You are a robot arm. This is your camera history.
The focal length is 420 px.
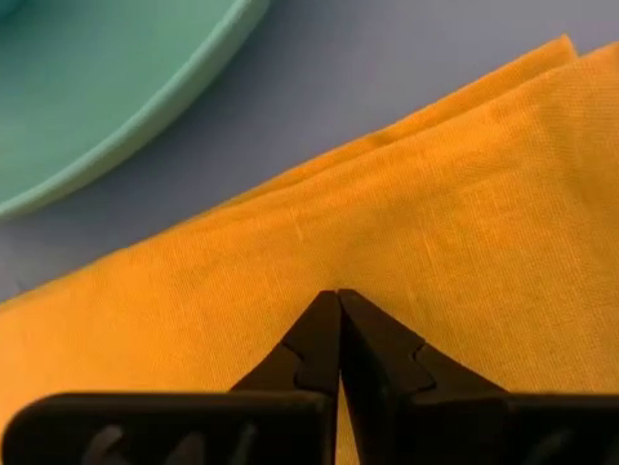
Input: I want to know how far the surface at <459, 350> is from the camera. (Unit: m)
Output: 0.10
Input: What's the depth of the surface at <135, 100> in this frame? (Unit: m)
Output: 0.12
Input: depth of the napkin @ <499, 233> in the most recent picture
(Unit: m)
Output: 0.10
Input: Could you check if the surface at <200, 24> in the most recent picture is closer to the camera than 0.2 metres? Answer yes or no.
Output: Yes.
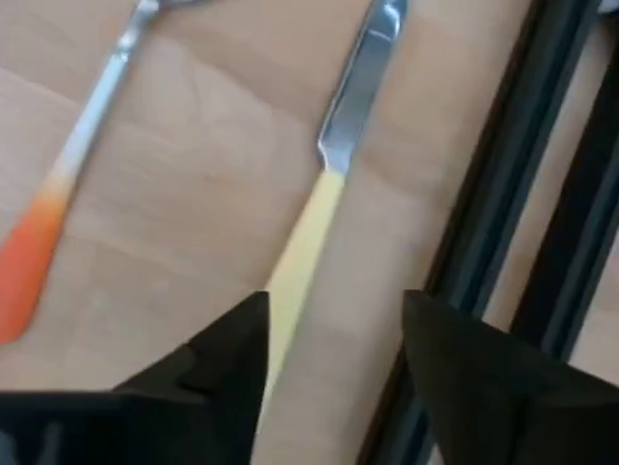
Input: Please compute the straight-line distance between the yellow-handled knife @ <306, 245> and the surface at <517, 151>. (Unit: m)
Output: 0.10
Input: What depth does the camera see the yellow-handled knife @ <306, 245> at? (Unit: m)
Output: 0.17
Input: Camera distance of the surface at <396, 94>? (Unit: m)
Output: 0.18
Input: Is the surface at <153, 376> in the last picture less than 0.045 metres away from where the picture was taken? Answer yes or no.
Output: No.
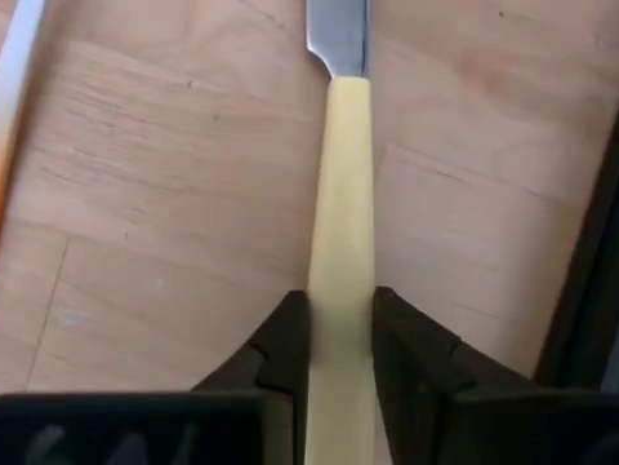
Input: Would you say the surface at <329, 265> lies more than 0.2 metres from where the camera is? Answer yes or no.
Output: No.
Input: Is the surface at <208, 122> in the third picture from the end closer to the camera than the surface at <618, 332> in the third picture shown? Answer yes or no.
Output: No.
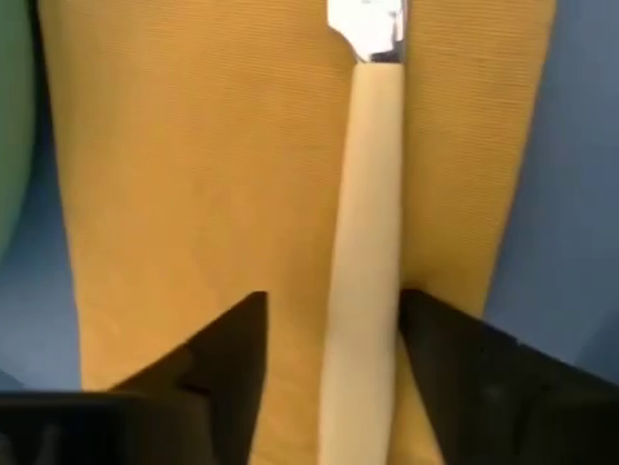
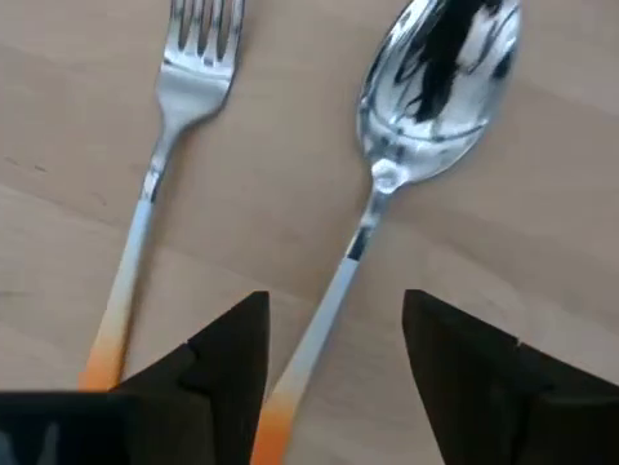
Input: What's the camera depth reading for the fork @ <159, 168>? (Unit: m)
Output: 0.14
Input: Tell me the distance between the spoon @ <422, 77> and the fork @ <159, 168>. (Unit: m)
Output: 0.09
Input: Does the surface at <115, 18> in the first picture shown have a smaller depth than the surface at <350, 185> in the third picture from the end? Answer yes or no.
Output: No.
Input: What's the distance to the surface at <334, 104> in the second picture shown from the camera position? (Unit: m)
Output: 0.17
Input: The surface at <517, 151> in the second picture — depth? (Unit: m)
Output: 0.18
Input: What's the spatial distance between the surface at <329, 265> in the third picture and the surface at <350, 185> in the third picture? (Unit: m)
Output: 0.02
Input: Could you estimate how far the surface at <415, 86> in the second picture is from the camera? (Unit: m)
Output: 0.18
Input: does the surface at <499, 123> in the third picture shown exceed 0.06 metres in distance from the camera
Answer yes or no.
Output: Yes.
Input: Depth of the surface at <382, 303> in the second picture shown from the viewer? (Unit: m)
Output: 0.18
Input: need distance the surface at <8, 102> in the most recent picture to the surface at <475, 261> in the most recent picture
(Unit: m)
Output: 0.17
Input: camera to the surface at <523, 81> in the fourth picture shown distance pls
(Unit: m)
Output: 0.08
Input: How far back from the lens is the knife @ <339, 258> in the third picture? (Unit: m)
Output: 0.09
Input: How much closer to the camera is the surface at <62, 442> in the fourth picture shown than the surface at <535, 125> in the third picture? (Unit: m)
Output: 0.07
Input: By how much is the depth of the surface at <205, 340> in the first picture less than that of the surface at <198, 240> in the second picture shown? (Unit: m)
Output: 0.05
